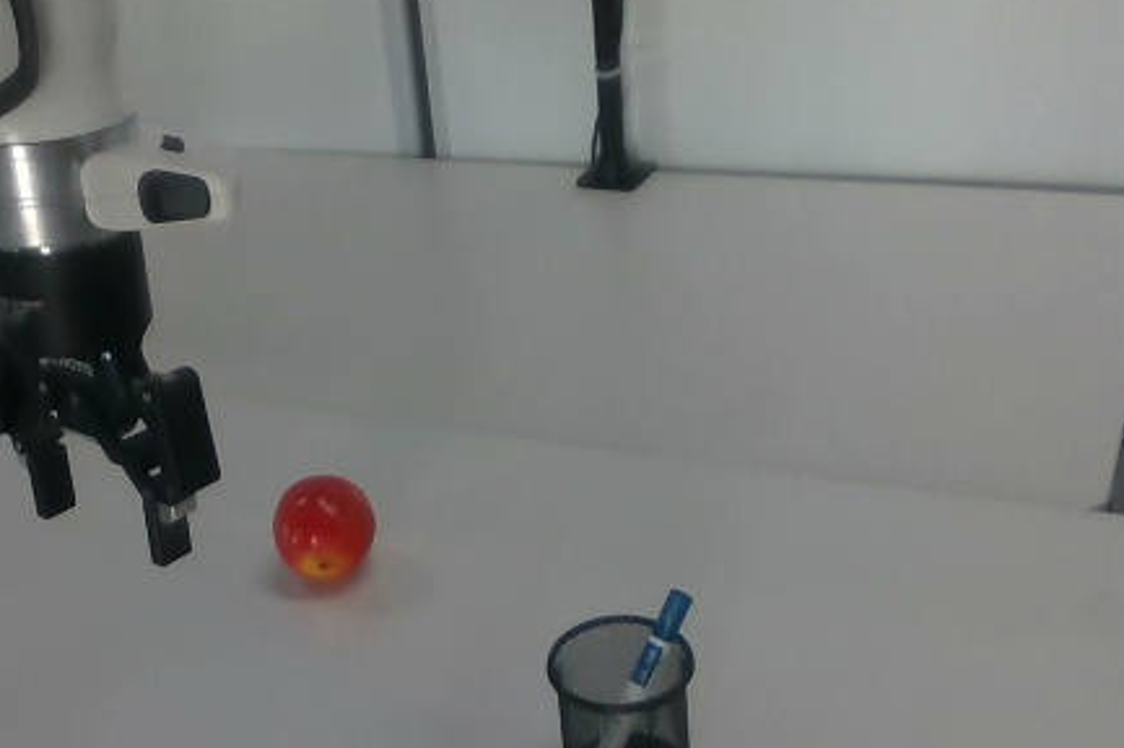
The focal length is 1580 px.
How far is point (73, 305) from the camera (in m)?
0.724
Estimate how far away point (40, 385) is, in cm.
77.3
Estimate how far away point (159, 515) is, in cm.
77.4
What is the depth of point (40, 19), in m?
0.659
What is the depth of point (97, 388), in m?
0.756
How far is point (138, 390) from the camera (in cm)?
74.7
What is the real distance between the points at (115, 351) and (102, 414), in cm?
3.4
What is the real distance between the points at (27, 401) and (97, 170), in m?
0.146
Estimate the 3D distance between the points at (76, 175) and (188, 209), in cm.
5.2
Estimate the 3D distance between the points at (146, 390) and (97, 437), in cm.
4.9
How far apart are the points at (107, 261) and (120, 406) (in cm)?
7.1
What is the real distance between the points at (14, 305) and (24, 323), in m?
0.010
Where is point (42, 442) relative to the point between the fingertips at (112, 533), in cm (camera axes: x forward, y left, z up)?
0.6, 3.8, 4.8
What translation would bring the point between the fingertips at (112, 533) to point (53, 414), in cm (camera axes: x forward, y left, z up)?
-2.9, 2.5, 6.1
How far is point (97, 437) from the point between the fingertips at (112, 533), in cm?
7.5
